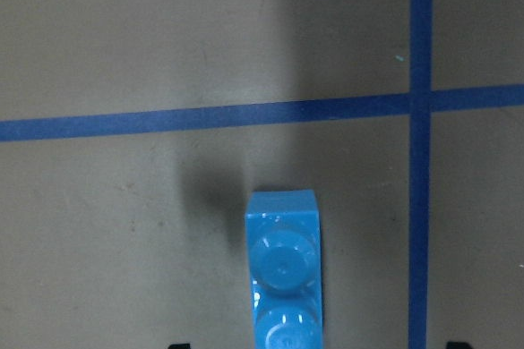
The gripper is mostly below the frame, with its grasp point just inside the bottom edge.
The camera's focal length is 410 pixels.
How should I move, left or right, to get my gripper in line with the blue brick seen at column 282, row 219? left
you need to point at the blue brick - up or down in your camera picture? up
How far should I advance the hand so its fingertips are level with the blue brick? 1.6 centimeters
